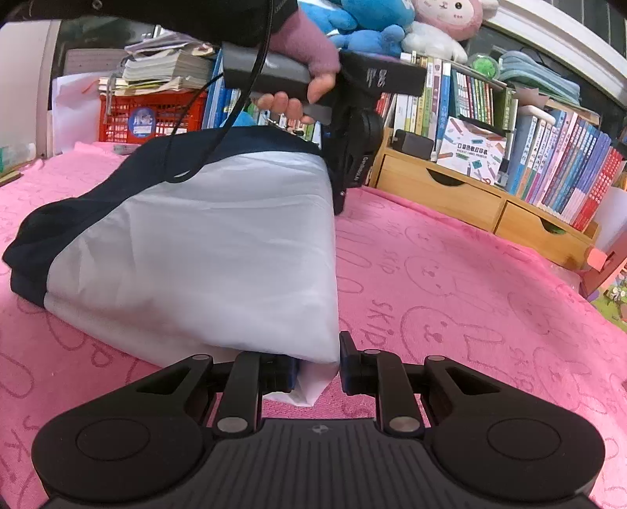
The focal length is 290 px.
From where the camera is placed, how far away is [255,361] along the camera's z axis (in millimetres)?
90

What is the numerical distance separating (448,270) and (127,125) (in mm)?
758

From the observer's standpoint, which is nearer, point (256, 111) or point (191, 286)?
point (191, 286)

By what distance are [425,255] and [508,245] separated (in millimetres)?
234

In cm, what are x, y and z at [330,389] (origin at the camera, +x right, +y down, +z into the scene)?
(0.6, 6.6, 15.4)

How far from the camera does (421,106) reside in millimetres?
482

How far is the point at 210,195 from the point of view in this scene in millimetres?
181

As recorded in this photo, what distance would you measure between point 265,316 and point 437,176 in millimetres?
467

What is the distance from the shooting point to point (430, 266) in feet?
1.027

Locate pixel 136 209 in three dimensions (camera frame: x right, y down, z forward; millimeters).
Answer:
(-115, -39, 156)

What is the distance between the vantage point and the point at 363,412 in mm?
145

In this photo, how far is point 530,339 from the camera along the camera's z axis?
23.2cm

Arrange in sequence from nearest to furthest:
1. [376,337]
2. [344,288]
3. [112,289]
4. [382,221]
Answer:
[112,289]
[376,337]
[344,288]
[382,221]

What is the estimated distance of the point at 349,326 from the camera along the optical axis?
20.4cm

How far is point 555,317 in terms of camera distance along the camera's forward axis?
0.280 m

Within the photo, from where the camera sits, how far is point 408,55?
440 mm

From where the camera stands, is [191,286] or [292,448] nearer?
[292,448]

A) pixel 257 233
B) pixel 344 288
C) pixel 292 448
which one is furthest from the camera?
pixel 344 288

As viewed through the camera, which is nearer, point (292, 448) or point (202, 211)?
point (292, 448)

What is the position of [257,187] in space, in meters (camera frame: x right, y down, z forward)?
(-0.043, -0.059, 0.196)

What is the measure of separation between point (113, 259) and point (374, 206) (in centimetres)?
39.4

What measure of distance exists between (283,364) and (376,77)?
0.206m

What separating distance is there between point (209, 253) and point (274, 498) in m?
0.119
